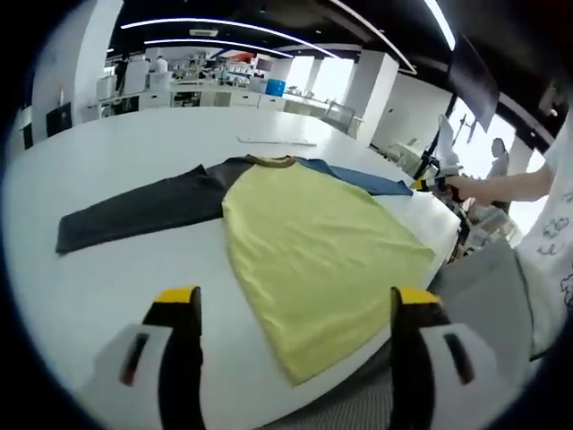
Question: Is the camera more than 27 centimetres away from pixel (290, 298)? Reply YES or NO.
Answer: NO

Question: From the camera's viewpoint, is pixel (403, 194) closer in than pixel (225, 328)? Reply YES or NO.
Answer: NO

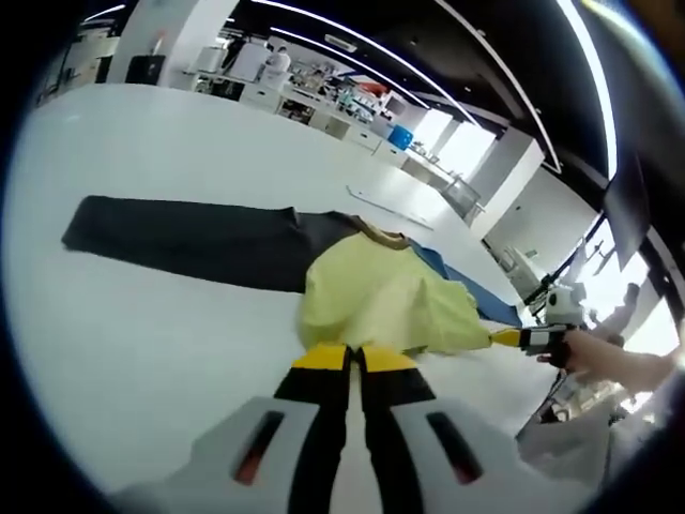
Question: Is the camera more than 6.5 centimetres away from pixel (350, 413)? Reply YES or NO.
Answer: YES

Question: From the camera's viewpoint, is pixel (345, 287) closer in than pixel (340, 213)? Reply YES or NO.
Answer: YES

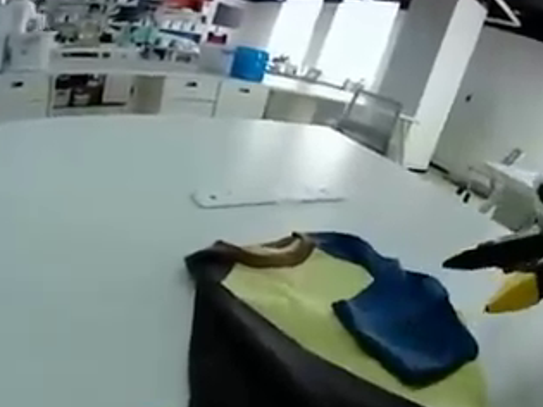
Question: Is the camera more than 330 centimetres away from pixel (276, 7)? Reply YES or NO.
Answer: YES

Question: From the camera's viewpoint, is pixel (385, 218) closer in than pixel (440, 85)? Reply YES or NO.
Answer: YES

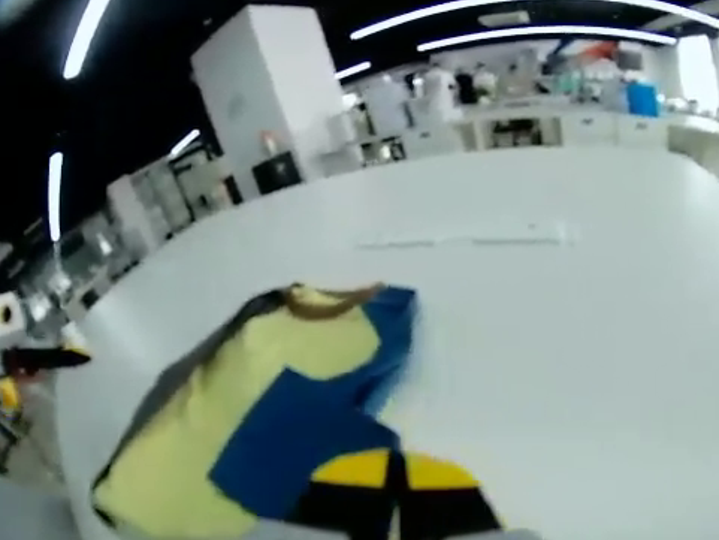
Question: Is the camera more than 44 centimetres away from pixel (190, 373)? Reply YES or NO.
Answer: NO

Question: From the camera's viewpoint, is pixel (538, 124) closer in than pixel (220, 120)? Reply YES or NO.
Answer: NO

